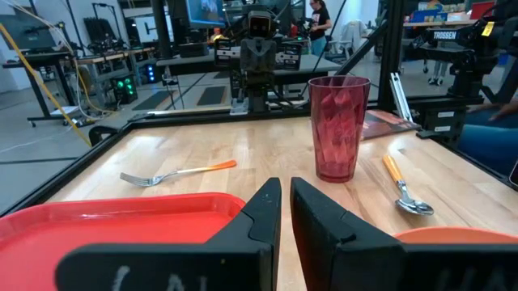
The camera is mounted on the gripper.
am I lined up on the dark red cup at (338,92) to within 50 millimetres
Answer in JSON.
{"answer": false}
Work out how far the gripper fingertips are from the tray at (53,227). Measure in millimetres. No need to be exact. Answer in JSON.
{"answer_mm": 423}
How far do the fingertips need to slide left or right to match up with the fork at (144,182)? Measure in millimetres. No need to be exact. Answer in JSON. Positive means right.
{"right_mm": -221}
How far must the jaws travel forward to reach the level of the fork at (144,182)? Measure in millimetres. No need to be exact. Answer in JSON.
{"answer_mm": 324}
